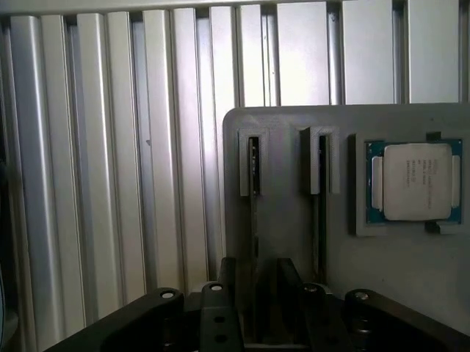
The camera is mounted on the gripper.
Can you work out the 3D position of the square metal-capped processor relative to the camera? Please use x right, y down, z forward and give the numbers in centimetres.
(9.8, -0.6, 15.5)
